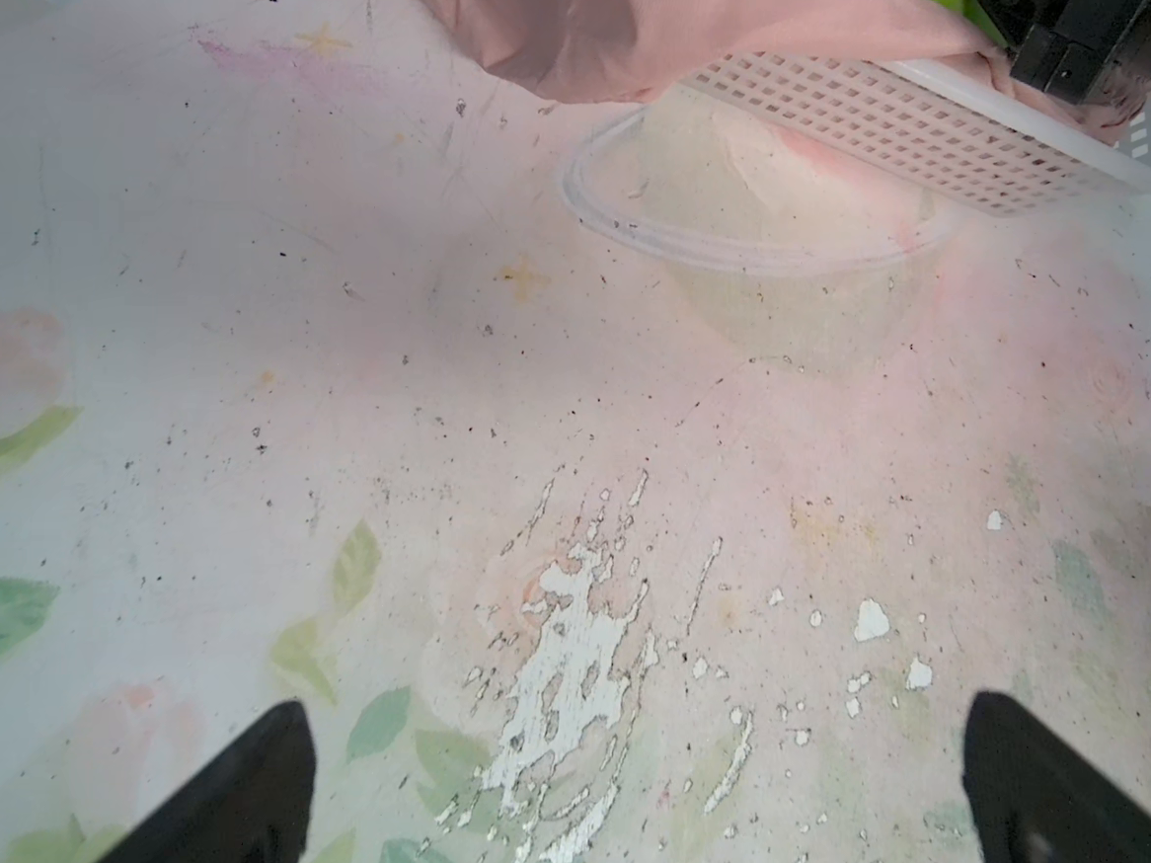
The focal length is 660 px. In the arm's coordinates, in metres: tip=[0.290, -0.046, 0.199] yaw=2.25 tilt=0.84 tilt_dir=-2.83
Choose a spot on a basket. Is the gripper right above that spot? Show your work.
Basket: pixel (894, 125)
Going straight down, the gripper lands at: (451, 625)
Gap right in the picture ~ 0.204 m
Gap up in the picture ~ 0.225 m
Picture right, in the arm's axes = (cos(yaw), sin(yaw)) = (cos(2.25), sin(2.25)) = (-0.628, 0.778)
Picture up, in the arm's axes = (-sin(yaw), cos(yaw)) = (-0.778, -0.628)
Move = gap right * picture right + gap up * picture up = 0.204 * (-0.628, 0.778) + 0.225 * (-0.778, -0.628) = (-0.303, 0.017) m
Goal = tip + move = (0.290, -0.046) + (-0.303, 0.017) = (-0.013, -0.029) m
Length of the move = sqrt((-0.303)**2 + 0.017**2) = 0.303 m
Lined up (within 0.02 m)? 0.303 >= 0.02, so no
